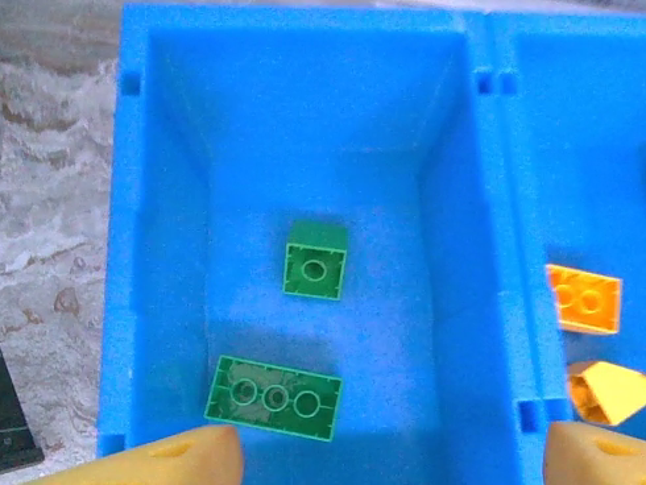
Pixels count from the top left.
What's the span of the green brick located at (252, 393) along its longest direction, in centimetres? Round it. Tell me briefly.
It comes to about 6cm.
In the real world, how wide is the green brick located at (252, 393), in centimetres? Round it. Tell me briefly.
Probably around 3cm.
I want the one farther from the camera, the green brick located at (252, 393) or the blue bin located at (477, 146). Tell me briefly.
The green brick, it's more distant.
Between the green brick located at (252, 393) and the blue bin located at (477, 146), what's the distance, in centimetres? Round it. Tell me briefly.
The distance is about 16cm.
